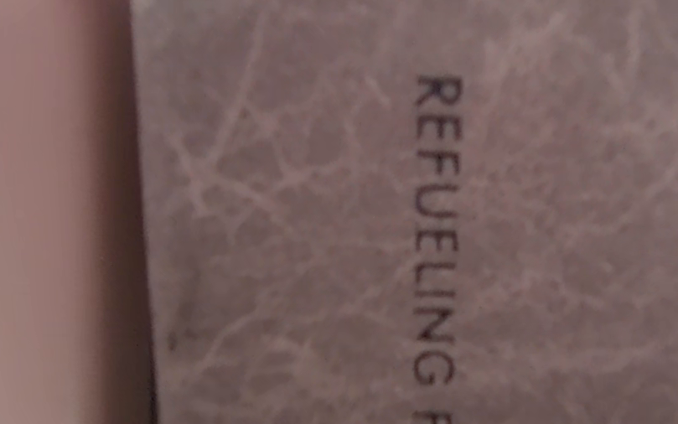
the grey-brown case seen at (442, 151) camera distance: 0.063 metres.
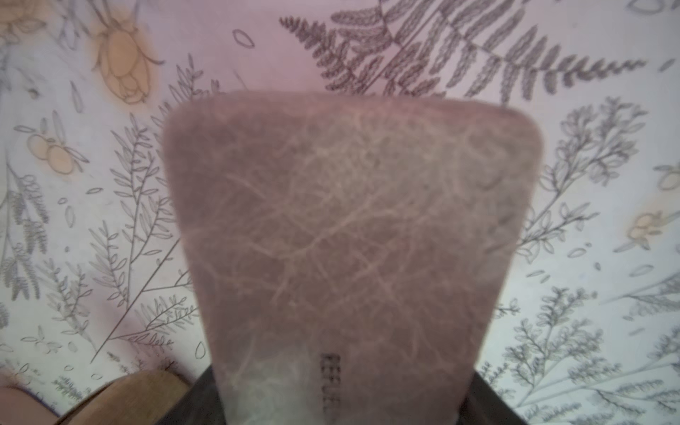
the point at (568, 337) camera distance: 0.107 metres.
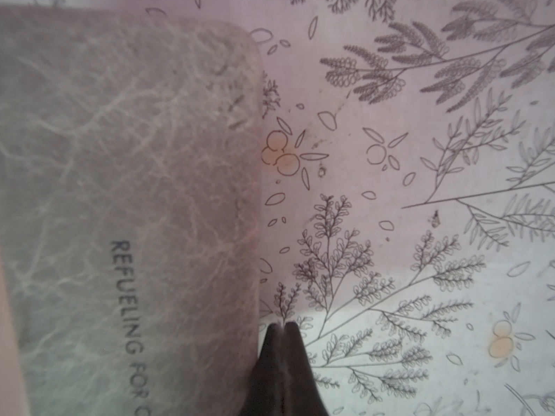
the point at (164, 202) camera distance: 0.067 metres.
